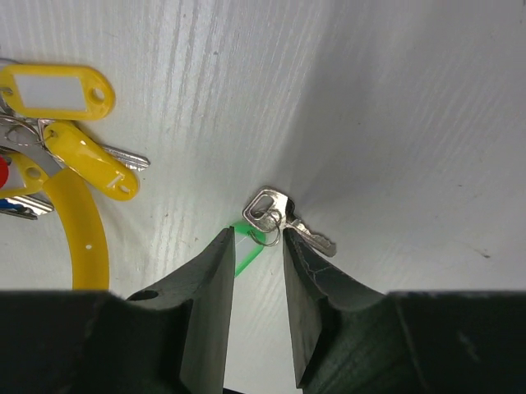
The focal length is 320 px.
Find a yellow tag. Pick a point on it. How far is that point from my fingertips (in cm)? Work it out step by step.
Where the fingertips would meet: pixel (259, 234), depth ≈ 14.9 cm
Yellow tag: pixel (39, 90), depth ≈ 13.5 cm
Forward = object depth − fingertip depth = 13.5 − 14.9 = -1.4 cm
Right of the fingertips ≈ -9.3 cm
Down from the fingertips ≈ -6.3 cm
Distance = √(forward² + right² + down²) = √((-1.4)² + (-9.3)² + (-6.3)²) = 11.3 cm
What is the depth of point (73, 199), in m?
0.16
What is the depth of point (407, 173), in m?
0.14
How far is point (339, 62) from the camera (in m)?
0.12
